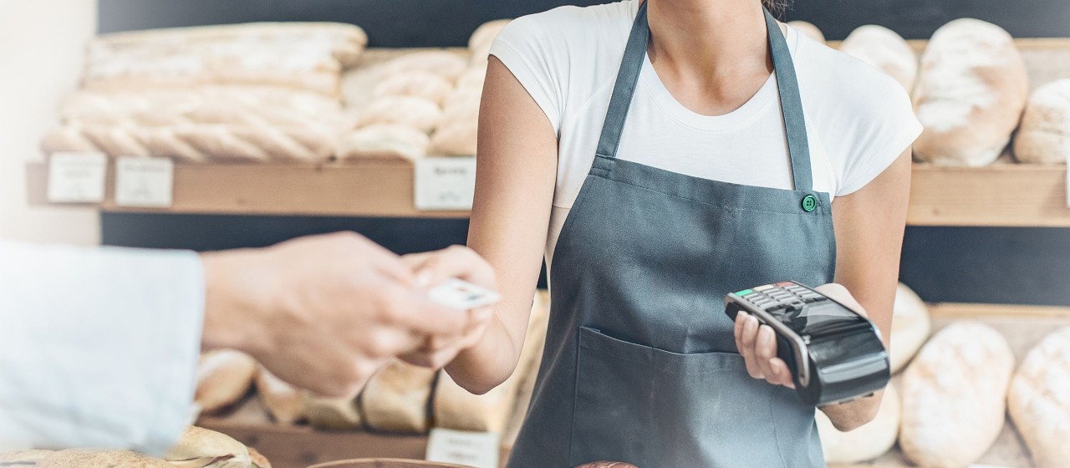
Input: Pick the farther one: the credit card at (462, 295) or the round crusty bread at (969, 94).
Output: round crusty bread
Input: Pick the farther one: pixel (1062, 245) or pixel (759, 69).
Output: pixel (1062, 245)
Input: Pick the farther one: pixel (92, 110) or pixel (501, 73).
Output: pixel (92, 110)
